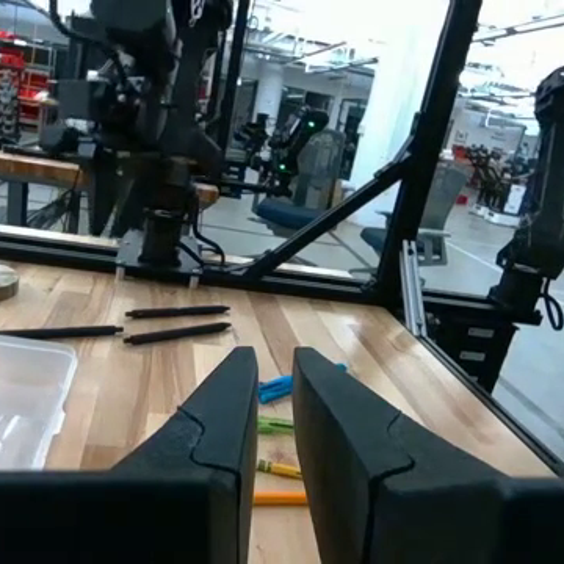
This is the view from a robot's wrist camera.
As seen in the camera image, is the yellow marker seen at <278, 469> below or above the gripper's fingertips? Below.
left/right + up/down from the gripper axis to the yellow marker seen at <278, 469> 0.9in right, then 8.2in down.
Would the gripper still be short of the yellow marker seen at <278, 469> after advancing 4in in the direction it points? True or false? True.
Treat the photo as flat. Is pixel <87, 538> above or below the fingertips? Below.
